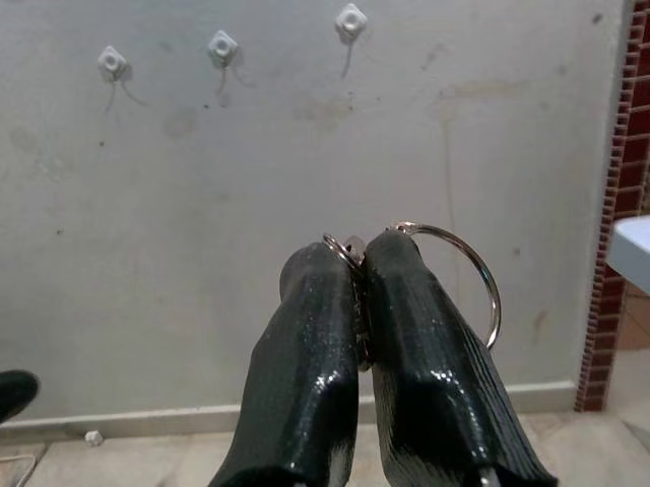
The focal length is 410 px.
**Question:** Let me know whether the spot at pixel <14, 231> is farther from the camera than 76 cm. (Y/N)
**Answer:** Y

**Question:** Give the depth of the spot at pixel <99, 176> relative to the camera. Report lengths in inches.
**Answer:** 35.4 in

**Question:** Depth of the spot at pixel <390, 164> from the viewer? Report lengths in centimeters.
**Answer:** 84.1 cm

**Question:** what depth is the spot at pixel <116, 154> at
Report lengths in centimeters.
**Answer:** 87.6 cm

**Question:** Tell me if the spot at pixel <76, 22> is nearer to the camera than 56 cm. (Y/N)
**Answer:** N

